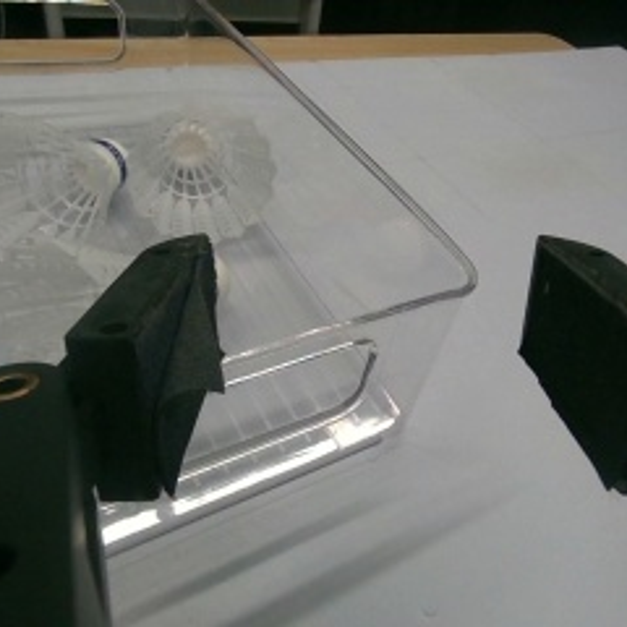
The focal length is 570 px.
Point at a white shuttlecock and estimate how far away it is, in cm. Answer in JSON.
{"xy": [205, 168], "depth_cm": 29.2}
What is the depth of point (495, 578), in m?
0.183
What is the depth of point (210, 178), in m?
0.289
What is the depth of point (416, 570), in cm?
18.0
